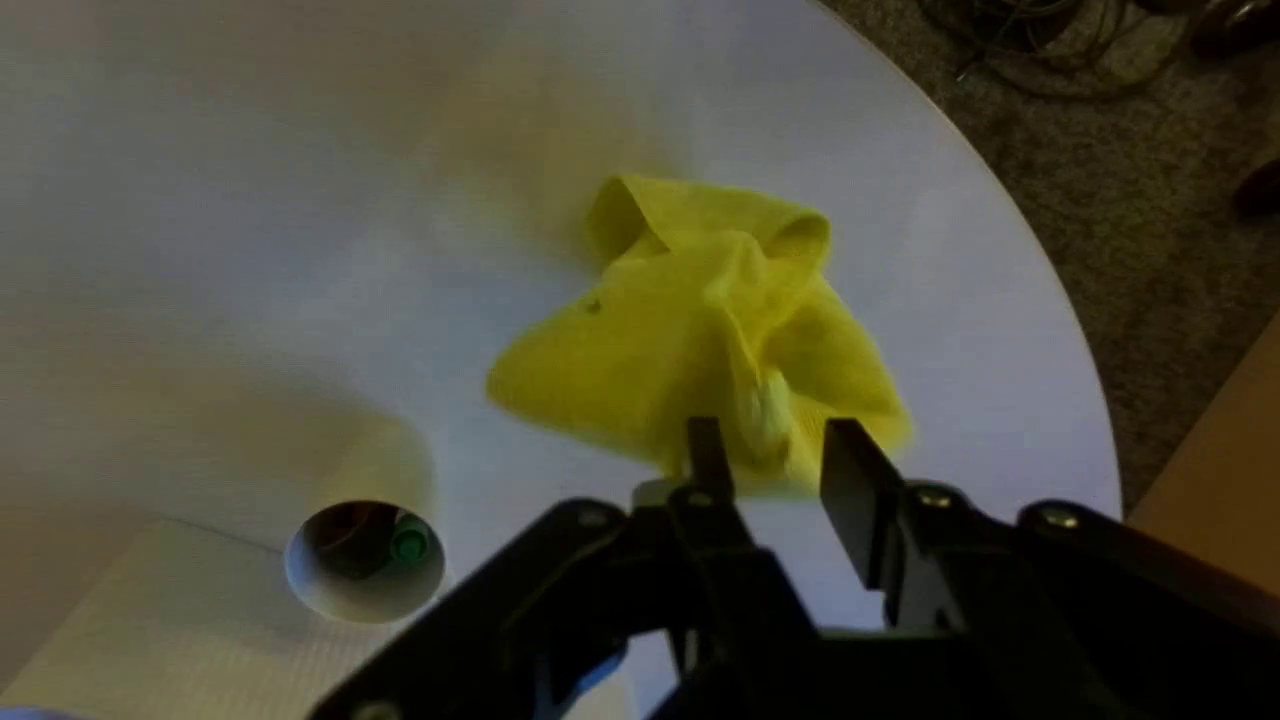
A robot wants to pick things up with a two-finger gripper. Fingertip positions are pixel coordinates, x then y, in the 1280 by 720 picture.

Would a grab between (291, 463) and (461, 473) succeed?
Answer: No

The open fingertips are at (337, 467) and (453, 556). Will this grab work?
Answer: Yes

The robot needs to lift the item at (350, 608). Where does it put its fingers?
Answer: [[299, 499], [456, 530]]

